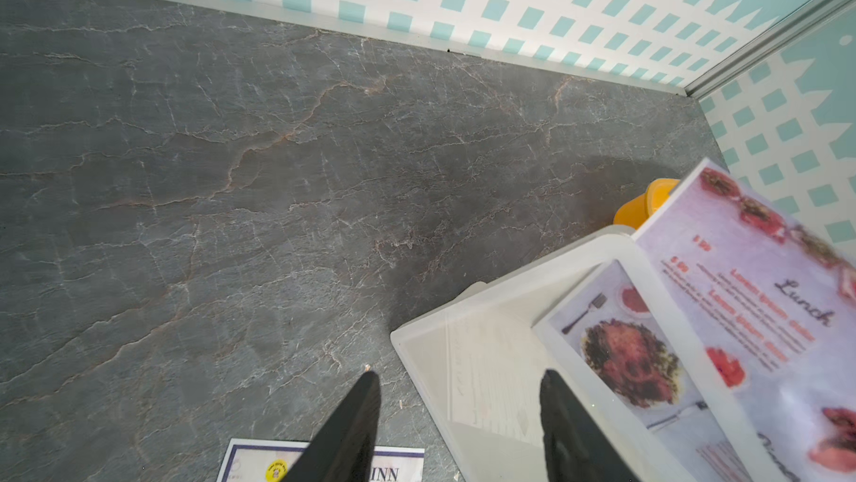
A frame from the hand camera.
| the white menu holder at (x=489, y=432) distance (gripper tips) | 16.4 centimeters |
